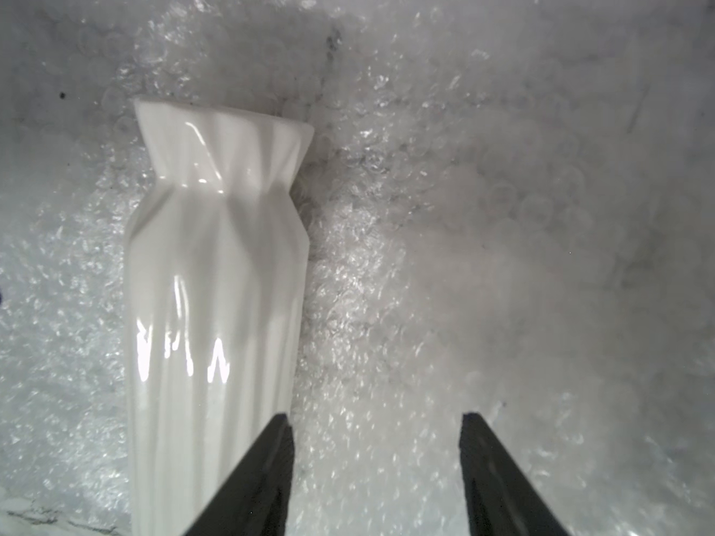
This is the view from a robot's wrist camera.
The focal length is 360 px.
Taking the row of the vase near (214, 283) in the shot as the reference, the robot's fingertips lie below it.
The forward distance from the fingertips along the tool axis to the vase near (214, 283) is 33 millimetres.
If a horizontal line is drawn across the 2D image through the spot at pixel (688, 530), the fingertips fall above it.
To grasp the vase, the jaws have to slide left.
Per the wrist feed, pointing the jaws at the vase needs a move up.
